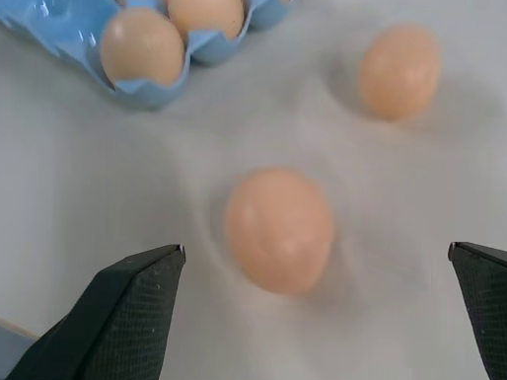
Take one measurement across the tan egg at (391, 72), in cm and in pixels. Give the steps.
Actual size ≈ 3.7 cm
Opposite edges: (359, 72), (439, 72)
Size in pixels = 439 − 359 = 80 px
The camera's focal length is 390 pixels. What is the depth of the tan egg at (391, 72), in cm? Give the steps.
Distance = focal length × actual size ÷ size in pixels = 390 × 3.7 ÷ 80 = 18.0 cm
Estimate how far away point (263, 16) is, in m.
0.23
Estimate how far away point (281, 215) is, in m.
0.14
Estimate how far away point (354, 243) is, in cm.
15.5
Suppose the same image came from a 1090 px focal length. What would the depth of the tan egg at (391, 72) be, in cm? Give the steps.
Distance = focal length × actual size ÷ size in pixels = 1090 × 3.7 ÷ 80 = 50.4 cm
